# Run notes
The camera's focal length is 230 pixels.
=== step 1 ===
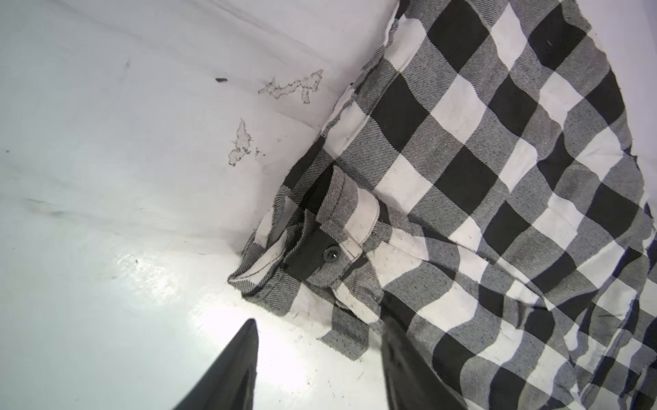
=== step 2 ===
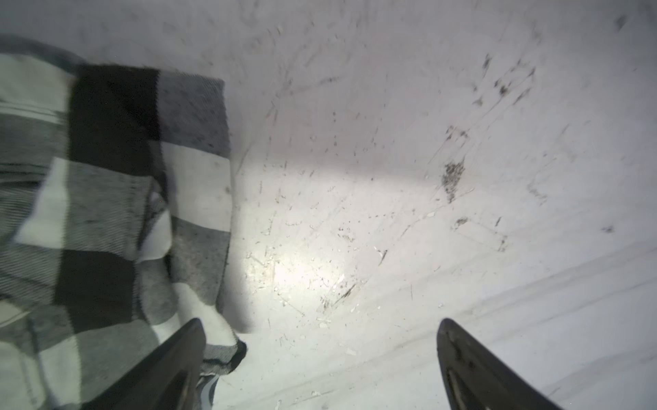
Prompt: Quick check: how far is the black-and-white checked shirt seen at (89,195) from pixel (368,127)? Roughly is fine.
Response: Around 6 inches, point to point.

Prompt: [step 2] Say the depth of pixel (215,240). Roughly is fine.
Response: 5 inches from the camera.

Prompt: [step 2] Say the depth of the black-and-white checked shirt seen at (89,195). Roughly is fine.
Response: It's about 4 inches away.

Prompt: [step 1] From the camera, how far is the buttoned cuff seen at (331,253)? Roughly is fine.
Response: Around 6 inches.

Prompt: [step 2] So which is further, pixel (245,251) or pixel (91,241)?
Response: Pixel (245,251), by depth.

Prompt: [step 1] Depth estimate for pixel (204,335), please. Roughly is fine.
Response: Around 6 inches.

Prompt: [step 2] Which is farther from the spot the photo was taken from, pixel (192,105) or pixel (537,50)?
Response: pixel (537,50)

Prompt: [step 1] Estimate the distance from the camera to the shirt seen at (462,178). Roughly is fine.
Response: Looks like 8 inches.

